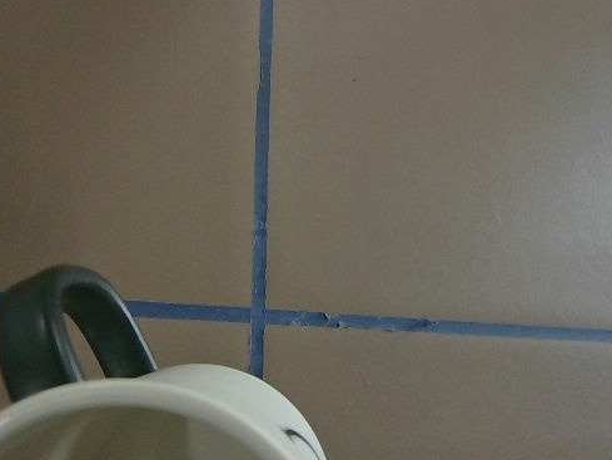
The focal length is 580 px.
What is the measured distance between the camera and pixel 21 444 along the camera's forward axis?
0.399 feet

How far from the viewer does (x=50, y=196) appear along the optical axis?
0.35 meters

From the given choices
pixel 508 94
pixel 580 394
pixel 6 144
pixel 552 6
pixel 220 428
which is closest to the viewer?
pixel 220 428

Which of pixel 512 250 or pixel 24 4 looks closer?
pixel 24 4

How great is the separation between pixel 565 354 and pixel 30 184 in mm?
411

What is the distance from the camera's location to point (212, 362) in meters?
0.36

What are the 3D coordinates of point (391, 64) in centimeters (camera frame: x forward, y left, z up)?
(46.5, -6.8, 13.3)

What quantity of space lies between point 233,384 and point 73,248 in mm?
221

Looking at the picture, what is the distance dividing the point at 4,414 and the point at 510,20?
53.1cm

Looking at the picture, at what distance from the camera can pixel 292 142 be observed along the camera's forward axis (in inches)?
16.38

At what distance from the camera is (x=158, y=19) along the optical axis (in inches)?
15.58

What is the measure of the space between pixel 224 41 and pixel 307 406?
258 millimetres

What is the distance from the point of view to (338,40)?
0.45 metres

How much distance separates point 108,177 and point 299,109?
146mm

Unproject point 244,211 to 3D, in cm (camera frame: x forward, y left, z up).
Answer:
(39.2, 4.2, 1.3)

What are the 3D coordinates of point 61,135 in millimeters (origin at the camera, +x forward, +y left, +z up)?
(355, 151, 58)

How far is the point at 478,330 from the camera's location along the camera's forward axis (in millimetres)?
444

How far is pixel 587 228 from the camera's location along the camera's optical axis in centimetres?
50.8

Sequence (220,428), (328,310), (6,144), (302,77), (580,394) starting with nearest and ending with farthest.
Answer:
1. (220,428)
2. (6,144)
3. (328,310)
4. (302,77)
5. (580,394)

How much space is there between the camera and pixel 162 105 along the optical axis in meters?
0.38

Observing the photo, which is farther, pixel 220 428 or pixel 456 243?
pixel 456 243

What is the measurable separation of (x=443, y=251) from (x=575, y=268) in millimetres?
130

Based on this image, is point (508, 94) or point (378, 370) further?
point (508, 94)
